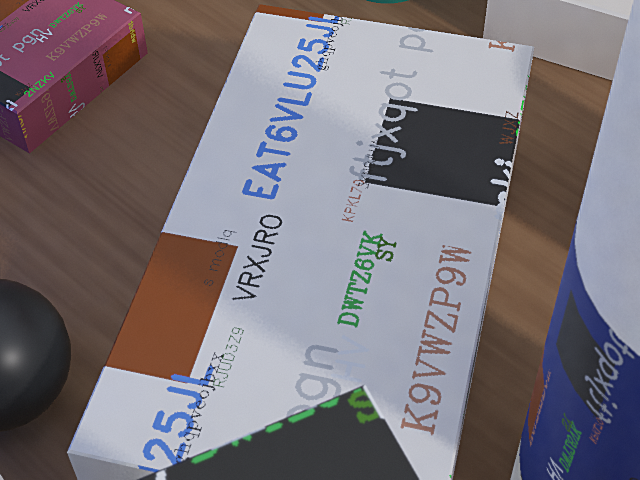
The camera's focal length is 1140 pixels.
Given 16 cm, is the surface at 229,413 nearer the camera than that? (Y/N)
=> N.
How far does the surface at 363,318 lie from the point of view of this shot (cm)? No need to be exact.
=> Roughly 39 cm.
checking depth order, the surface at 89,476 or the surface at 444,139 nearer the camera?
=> The surface at 89,476.
